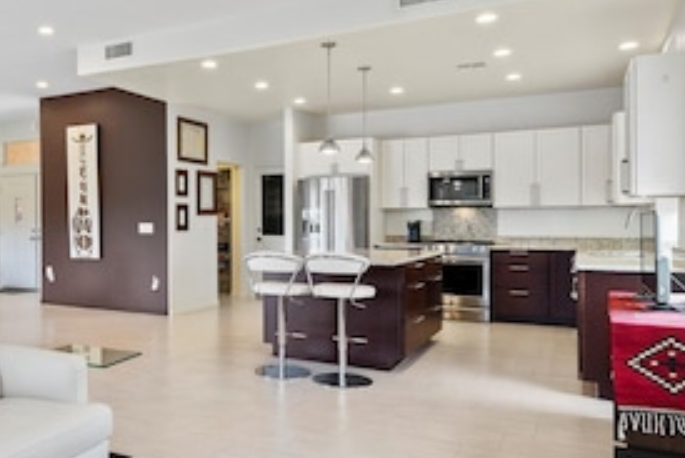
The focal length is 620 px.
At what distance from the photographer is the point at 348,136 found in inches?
357

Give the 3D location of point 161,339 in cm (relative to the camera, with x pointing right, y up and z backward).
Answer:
(-190, -114, -614)

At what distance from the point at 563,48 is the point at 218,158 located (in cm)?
466

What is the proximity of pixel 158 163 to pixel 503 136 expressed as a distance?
166 inches

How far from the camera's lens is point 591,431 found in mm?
3869

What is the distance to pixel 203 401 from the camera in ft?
13.4

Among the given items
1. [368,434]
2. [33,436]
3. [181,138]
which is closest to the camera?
[33,436]

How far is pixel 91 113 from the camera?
8.01 m

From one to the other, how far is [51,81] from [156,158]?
1665 millimetres

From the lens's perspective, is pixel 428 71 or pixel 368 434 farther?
pixel 428 71

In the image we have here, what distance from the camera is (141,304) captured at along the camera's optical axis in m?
7.75

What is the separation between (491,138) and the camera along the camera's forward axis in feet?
26.4

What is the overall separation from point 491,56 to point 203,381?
3.88 metres

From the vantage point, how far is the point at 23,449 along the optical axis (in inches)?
80.8

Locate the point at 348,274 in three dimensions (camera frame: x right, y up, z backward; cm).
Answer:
(-1, -34, -475)

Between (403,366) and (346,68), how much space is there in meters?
2.90

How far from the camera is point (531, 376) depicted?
5.14 meters

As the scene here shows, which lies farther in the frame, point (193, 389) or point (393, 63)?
point (393, 63)

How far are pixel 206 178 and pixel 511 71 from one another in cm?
400

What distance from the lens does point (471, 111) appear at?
8.61m

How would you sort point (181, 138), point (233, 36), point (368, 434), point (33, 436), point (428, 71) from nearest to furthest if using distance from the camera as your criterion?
point (33, 436) < point (368, 434) < point (233, 36) < point (428, 71) < point (181, 138)

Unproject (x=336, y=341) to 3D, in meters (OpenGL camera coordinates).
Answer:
(-0.11, -0.94, -5.25)

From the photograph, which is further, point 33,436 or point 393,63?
point 393,63
